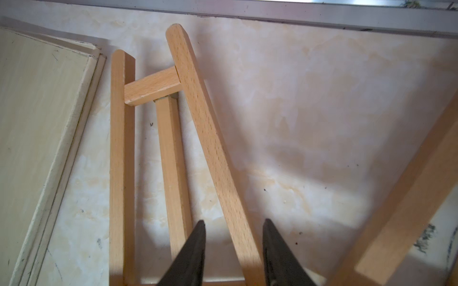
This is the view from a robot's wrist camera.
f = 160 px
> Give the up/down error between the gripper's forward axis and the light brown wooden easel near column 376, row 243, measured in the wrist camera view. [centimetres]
down: 2.0 centimetres
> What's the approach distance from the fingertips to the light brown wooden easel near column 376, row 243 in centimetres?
~0.7 centimetres
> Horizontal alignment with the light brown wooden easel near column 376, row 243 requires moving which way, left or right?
right
